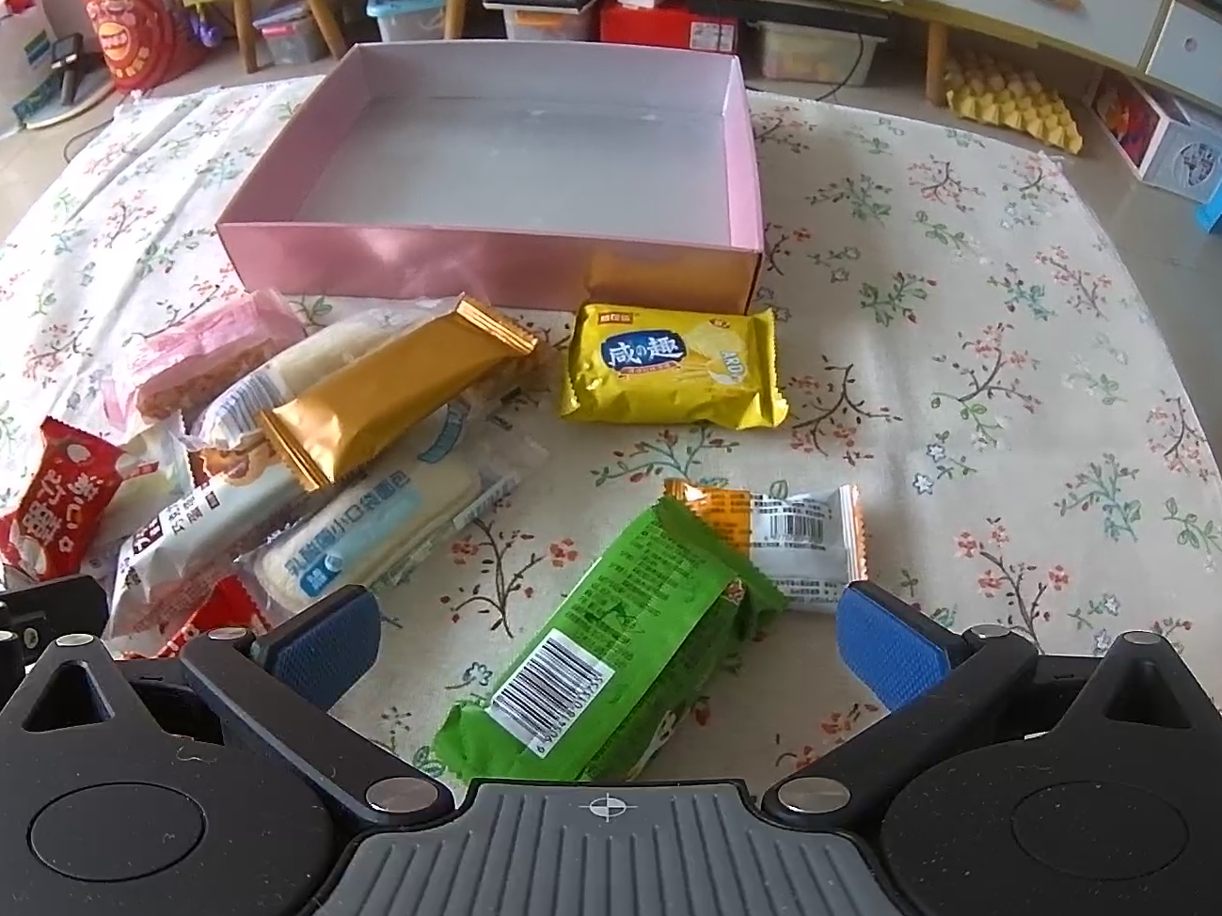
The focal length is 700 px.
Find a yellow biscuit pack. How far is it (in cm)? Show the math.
Location: (669, 369)
Opposite edges: (567, 362), (776, 371)
Span in the image = sqrt((776 - 567)**2 + (371 - 362)**2) = 209 px
Real span ~ 8.5 cm
Depth = focal length * real span / span in the image = 700 * 8.5 / 209 = 28.5 cm
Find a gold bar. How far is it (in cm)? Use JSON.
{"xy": [402, 402], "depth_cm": 23.7}
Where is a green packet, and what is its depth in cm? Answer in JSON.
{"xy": [618, 646], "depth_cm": 18.6}
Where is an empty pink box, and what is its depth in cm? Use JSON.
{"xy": [514, 167], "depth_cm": 38.3}
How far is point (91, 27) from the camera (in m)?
1.118
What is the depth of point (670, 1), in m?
1.017
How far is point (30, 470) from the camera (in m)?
0.258
